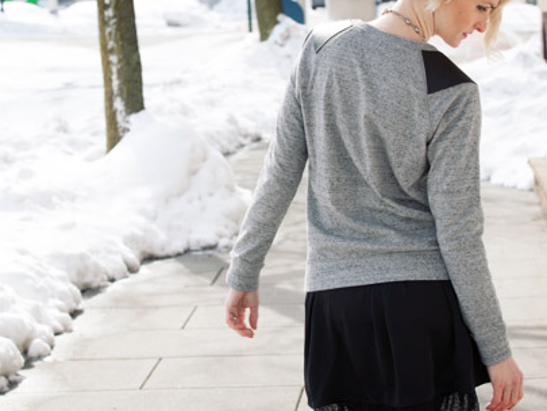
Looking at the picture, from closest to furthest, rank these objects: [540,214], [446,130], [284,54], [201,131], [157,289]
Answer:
[446,130], [157,289], [540,214], [201,131], [284,54]

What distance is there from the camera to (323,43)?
252 centimetres

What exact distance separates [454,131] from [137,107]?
708 cm

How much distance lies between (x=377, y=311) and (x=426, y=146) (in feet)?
1.28

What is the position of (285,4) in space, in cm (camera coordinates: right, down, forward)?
(27, -441, 2441)

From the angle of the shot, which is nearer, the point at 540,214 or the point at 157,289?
the point at 157,289

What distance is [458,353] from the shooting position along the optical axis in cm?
253

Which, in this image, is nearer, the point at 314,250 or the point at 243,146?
the point at 314,250

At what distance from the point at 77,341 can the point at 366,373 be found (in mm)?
3267

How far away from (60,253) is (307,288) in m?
4.17

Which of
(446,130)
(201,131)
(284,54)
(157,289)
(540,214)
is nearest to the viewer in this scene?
(446,130)

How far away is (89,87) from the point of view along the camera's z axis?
18.1 metres

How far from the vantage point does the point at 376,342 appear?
2539 mm

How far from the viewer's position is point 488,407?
248cm

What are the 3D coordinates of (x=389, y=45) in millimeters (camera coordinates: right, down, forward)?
(257, -354, 2455)

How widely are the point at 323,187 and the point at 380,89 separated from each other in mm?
270

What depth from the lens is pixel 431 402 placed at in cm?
257

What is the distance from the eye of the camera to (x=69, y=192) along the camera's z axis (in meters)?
7.83

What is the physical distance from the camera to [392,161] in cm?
245

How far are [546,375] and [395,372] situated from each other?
8.14 ft

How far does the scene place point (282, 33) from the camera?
2098 cm

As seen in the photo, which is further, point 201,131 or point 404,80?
point 201,131

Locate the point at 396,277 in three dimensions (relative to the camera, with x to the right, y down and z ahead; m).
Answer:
(0.27, 0.16, 2.49)
